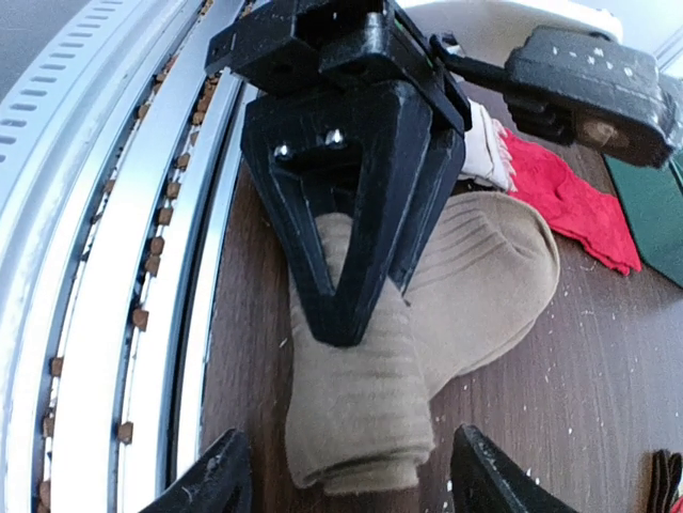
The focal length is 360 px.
Can you tell if the spot at pixel 264,366 is closer to the camera than the spot at pixel 529,355? Answer: Yes
Estimate depth: the spot at pixel 408,40. Answer in centimetres. Answer: Close to 9.1 centimeters.
is the camera less than 60 centimeters away from the spot at pixel 561,214 Answer: Yes
Is the separation between the spot at pixel 625,298 and the camera under 50 centimeters? Answer: Yes
Can you measure the spot at pixel 408,40 to the spot at pixel 529,355? Answer in centimetres. Answer: About 17.0 centimeters.
Find the distance between the spot at pixel 161,383 and the camera. Answer in centimetres. Answer: Maybe 11.2 centimeters.
Find the real distance, not the image one, between the spot at pixel 561,214 and the spot at pixel 625,298. Answer in centimetres. Answer: I'd say 11.3 centimeters.
